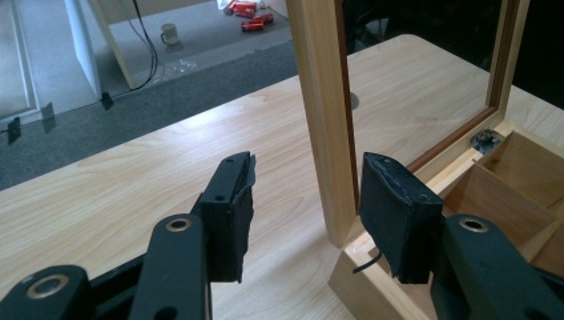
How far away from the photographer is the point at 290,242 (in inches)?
10.94

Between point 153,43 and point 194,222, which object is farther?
point 153,43

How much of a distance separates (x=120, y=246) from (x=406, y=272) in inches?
10.85

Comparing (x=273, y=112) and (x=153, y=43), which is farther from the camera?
(x=153, y=43)

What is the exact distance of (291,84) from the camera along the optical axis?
44.2 cm

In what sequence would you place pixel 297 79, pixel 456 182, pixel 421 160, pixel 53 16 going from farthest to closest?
pixel 53 16 → pixel 297 79 → pixel 456 182 → pixel 421 160

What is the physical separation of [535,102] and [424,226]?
0.497 metres

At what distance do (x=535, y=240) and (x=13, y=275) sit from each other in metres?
0.428

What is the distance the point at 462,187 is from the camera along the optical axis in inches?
10.51

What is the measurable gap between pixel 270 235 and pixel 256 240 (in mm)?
15

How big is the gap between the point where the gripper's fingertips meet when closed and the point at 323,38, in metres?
0.068

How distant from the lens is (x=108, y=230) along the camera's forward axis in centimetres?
28.3

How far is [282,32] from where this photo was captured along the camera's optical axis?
6.373 ft

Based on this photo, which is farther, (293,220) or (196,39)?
(196,39)

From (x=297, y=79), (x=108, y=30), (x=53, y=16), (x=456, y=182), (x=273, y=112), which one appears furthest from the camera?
(x=53, y=16)

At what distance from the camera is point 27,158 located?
3.892 feet

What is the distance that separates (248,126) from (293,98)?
0.086 metres

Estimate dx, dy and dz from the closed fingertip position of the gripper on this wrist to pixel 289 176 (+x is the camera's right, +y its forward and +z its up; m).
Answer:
(-0.001, 0.215, -0.011)

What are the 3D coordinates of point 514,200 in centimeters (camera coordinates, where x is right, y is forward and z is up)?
(19.0, 23.4, -3.3)

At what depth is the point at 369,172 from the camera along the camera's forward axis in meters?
0.093

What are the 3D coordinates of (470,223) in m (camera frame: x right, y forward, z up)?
(0.045, 0.068, -0.015)

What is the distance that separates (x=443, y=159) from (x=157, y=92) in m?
1.503

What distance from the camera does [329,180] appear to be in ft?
0.560

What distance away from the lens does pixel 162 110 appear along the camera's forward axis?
1396mm

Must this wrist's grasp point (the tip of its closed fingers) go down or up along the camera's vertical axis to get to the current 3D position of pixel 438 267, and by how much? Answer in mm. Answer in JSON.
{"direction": "down", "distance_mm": 19}

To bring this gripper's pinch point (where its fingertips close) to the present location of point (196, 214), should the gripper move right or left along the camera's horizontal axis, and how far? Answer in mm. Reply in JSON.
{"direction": "left", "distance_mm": 31}

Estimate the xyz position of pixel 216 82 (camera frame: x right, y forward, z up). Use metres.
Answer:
(-0.355, 1.556, 0.421)
